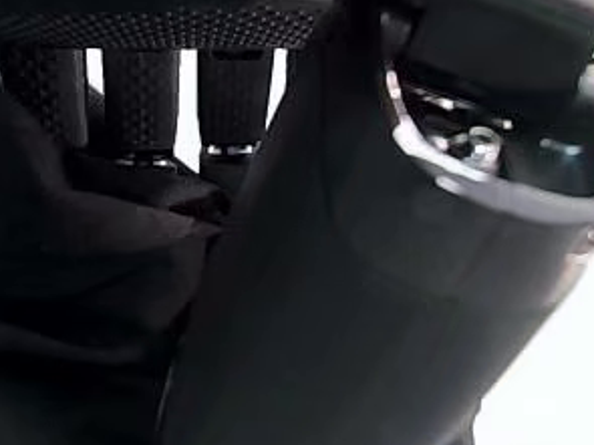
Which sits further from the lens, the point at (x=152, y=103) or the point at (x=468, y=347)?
In this photo, of the point at (x=468, y=347) and the point at (x=152, y=103), the more distant one is the point at (x=152, y=103).

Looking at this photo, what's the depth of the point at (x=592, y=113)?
The point at (x=592, y=113) sits 68 mm from the camera.

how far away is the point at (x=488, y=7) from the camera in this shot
The scene depth at the point at (x=488, y=7) is 59 mm.

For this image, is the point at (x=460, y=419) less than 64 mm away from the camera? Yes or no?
no

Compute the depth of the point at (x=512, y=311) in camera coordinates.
The photo places the point at (x=512, y=311) at a depth of 68 mm.

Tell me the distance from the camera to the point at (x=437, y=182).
Looking through the camera, the point at (x=437, y=182) is about 58 mm away.

